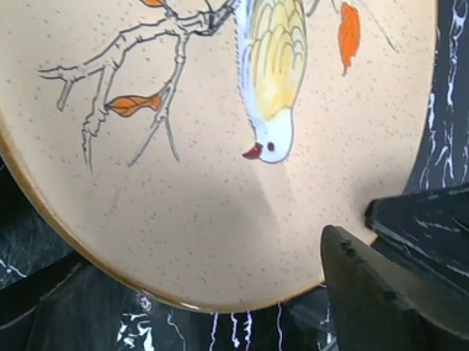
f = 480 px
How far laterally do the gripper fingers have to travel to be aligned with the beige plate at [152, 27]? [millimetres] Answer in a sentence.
I'd say 19 mm to the left.
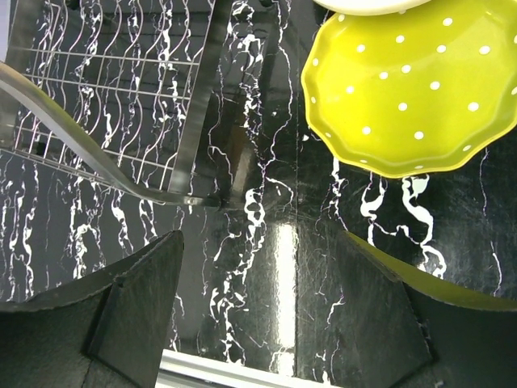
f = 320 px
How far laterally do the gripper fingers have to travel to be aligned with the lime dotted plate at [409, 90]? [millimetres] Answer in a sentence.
I'd say 143 mm to the right.
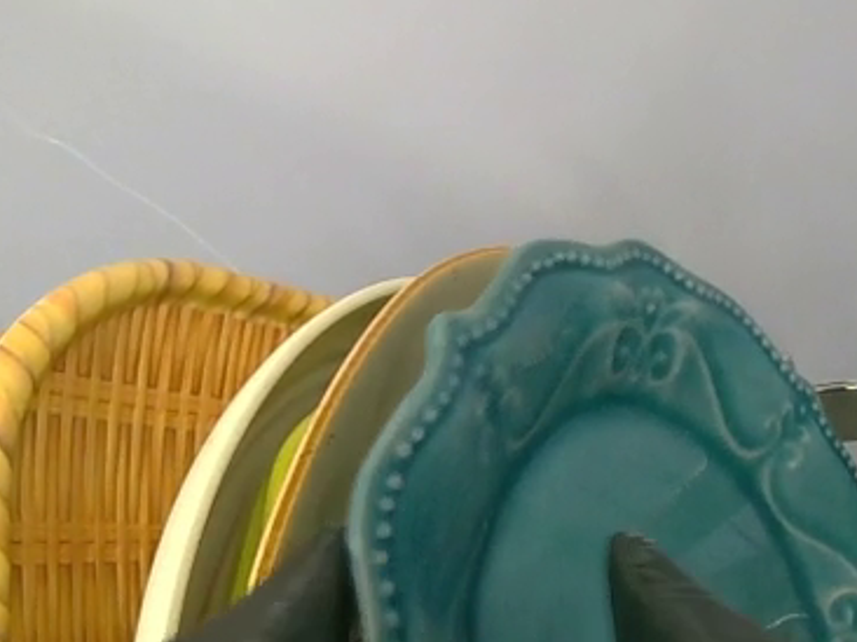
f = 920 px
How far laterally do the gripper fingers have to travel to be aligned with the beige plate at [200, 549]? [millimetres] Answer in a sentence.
I'd say 51 mm to the left.
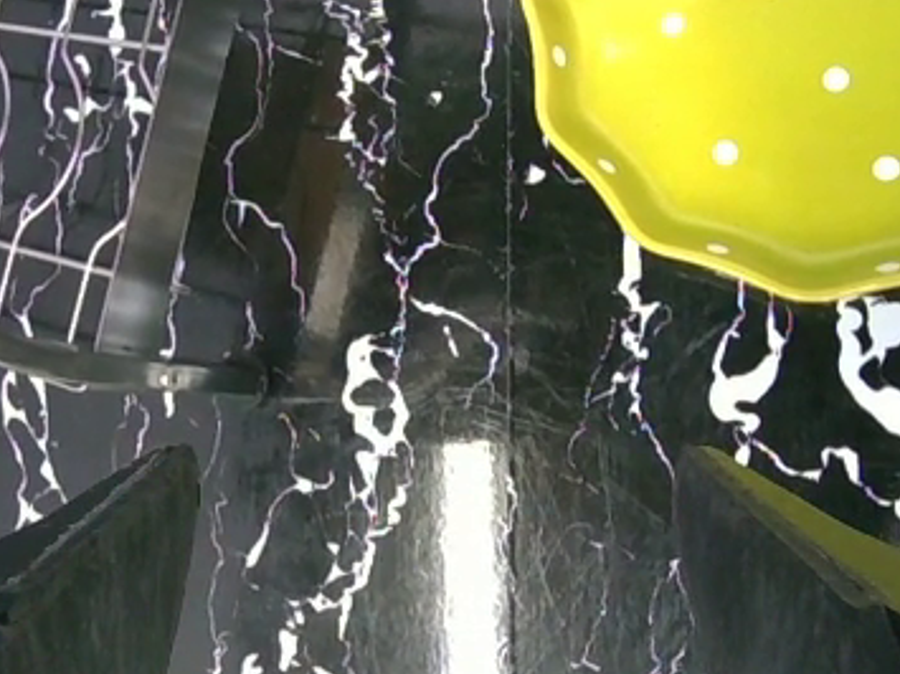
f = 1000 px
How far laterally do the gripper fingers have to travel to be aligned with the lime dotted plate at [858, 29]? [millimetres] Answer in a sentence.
I'd say 129 mm to the right.
